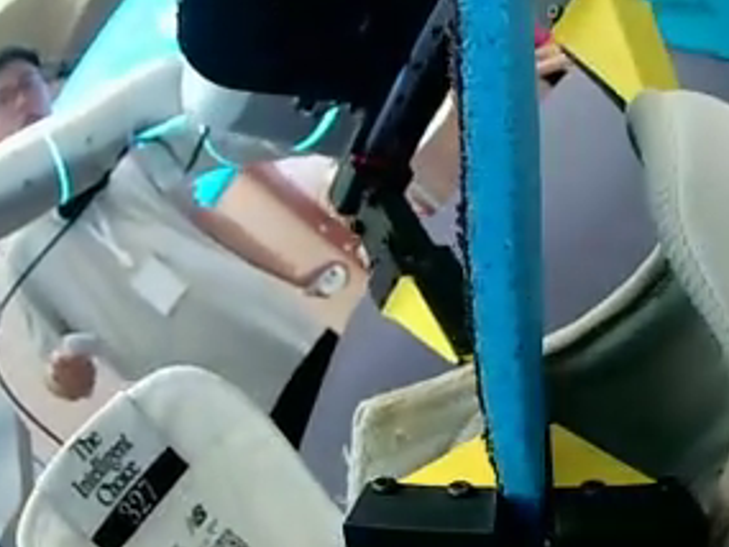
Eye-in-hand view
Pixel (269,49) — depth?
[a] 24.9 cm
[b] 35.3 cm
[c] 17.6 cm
c
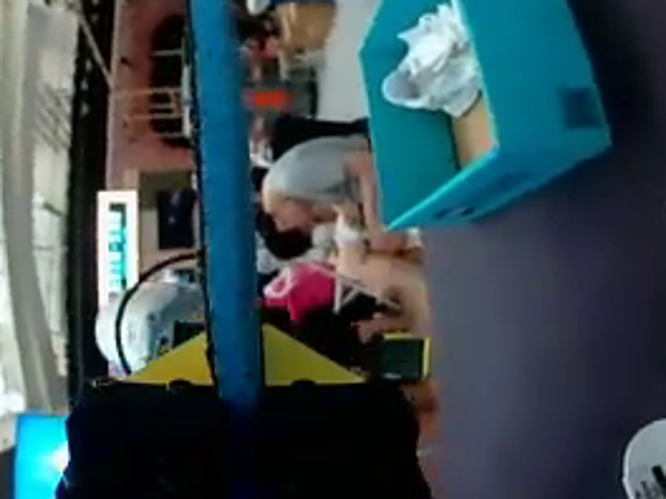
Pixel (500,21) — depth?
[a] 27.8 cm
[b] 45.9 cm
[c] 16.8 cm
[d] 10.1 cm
b
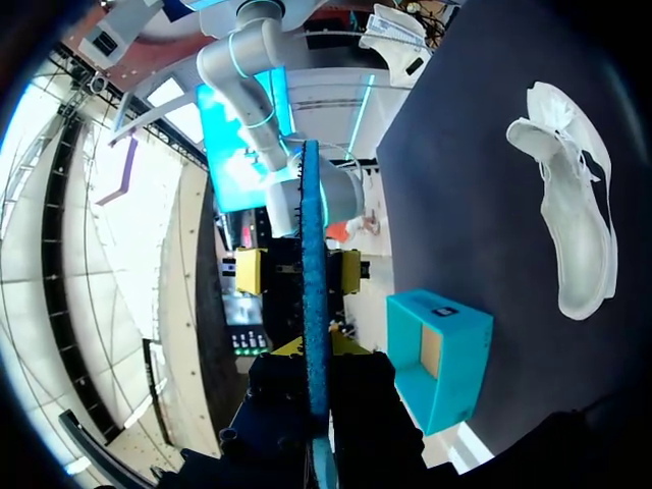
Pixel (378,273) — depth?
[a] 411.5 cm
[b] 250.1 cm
a
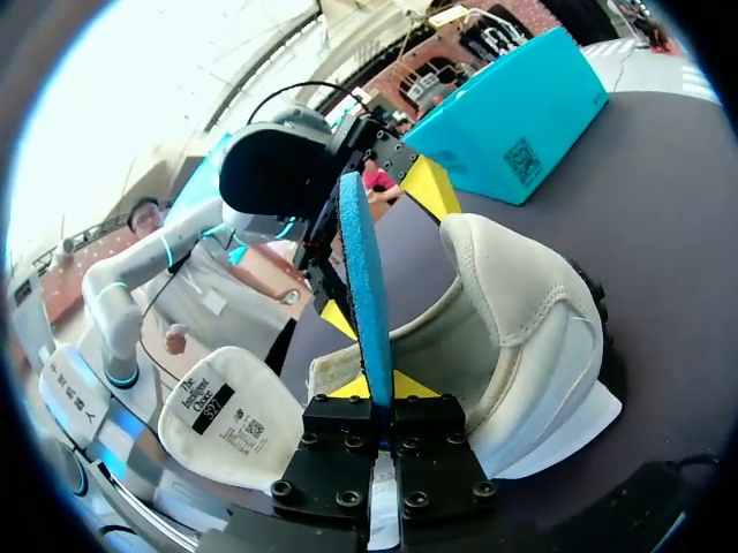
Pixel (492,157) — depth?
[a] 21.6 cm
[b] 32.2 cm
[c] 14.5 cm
a
